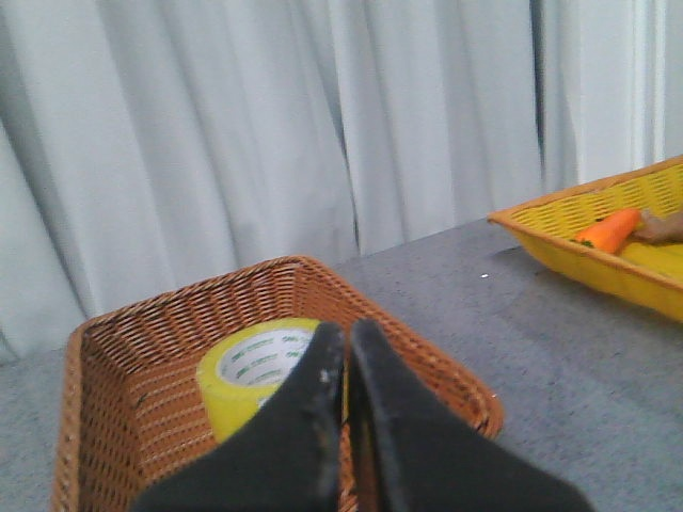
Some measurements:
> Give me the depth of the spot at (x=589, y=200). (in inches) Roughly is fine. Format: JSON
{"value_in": 25}
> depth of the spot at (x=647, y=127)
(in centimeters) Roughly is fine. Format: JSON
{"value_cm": 87}
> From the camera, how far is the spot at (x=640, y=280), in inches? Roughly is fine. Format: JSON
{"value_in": 17}
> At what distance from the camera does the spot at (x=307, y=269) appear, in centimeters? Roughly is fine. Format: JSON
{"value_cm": 55}
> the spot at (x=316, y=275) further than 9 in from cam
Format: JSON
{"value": true}
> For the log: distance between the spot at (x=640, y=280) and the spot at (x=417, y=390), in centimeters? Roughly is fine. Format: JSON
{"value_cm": 43}
